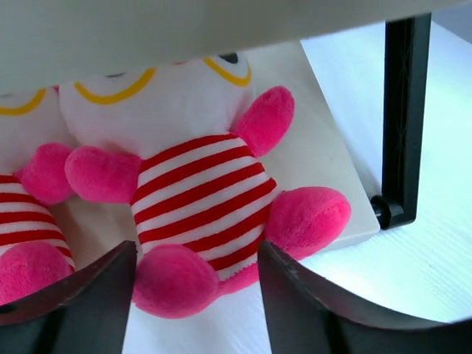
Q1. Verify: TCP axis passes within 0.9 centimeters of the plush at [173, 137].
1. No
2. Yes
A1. 1

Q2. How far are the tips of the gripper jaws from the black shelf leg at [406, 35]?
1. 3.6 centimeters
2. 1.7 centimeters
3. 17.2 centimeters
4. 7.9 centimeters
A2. 3

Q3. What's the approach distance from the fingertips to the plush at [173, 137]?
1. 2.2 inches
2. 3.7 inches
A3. 1

